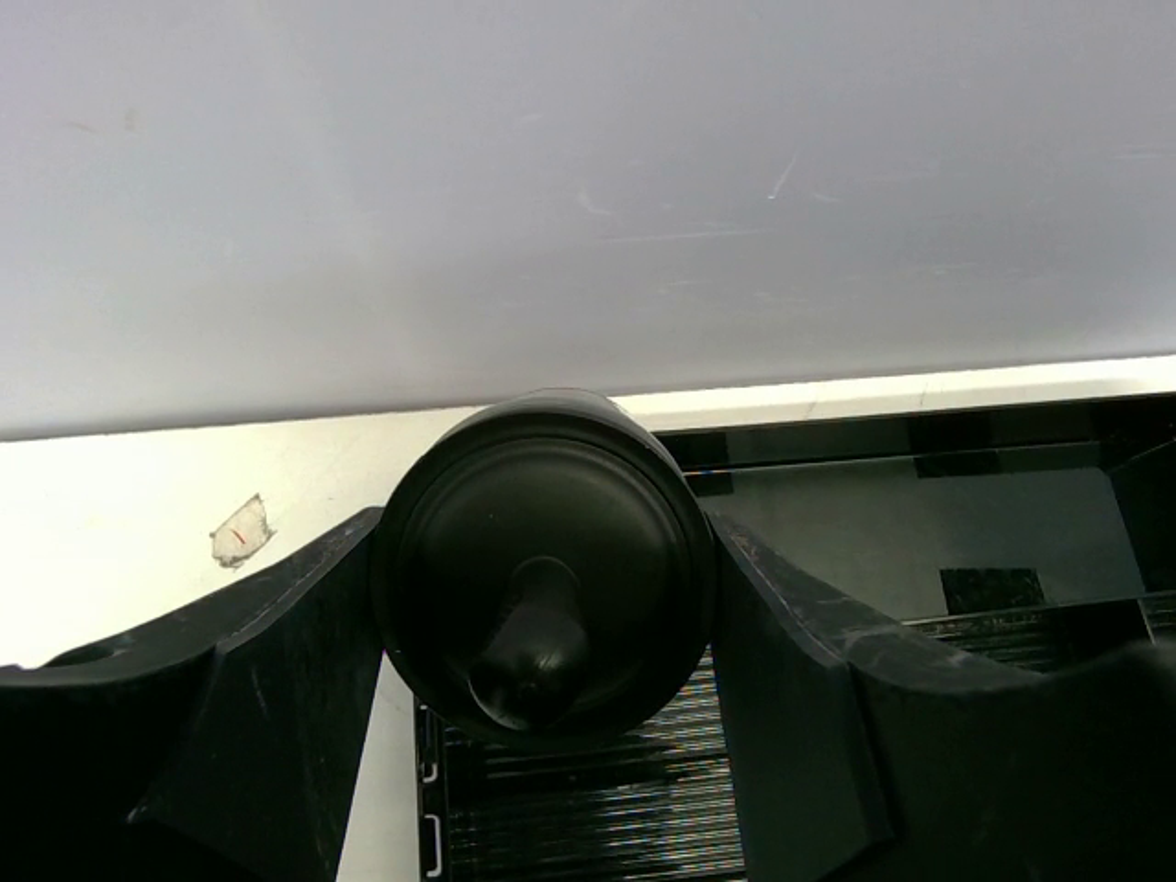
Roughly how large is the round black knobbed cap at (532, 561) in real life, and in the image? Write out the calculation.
Physical size ≈ 5.9 cm
Edge pixels: (459, 427), (624, 729)
Apparent size = √((624 − 459)² + (729 − 427)²) = 344 px
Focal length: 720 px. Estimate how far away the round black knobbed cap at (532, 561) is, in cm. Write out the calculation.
Depth = focal length × physical size ÷ apparent size = 720 × 5.9 ÷ 344 = 12.3 cm
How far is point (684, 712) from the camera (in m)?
0.274
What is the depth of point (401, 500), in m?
0.123
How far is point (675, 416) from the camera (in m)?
0.322
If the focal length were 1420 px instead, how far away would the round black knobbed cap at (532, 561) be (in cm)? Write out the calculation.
Depth = focal length × physical size ÷ apparent size = 1420 × 5.9 ÷ 344 = 24.4 cm
